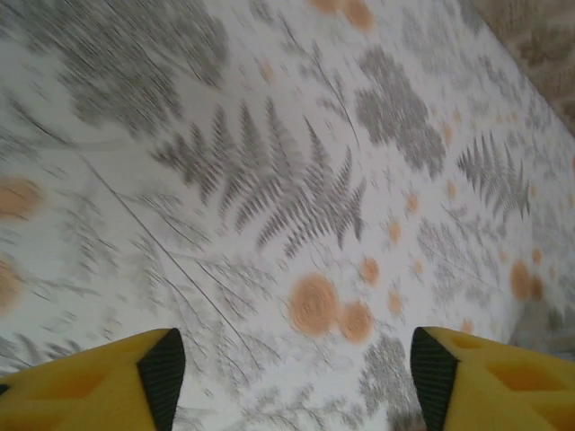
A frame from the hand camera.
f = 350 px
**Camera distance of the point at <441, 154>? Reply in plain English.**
The point at <441, 154> lies at roughly 33.5 centimeters from the camera.

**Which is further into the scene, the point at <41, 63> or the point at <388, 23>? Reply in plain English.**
For the point at <41, 63> versus the point at <388, 23>, the deeper object is the point at <388, 23>.

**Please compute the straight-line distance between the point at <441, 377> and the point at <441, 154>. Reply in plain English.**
distance from the point at <441, 377> to the point at <441, 154> is roughly 29.8 centimeters

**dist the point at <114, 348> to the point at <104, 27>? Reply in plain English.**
A straight line from the point at <114, 348> to the point at <104, 27> would be 17.6 centimeters long.

